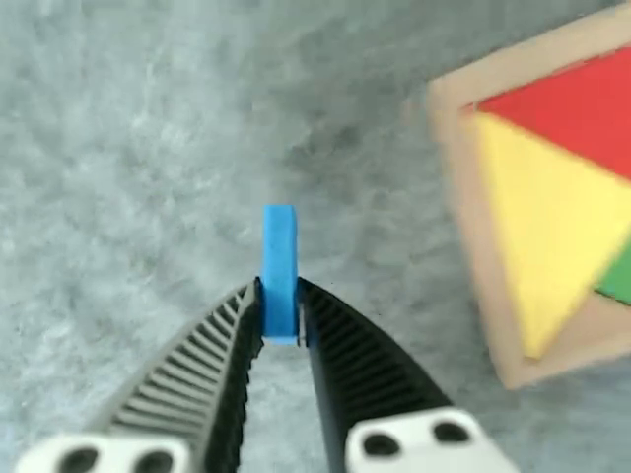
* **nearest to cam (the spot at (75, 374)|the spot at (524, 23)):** The spot at (524, 23)
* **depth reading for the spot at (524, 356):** 16.9 cm
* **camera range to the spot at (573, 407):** 19.1 cm
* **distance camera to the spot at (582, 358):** 17.0 cm
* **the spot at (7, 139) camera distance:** 13.7 cm
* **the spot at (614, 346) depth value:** 16.9 cm
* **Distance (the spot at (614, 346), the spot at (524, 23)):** 12.3 cm
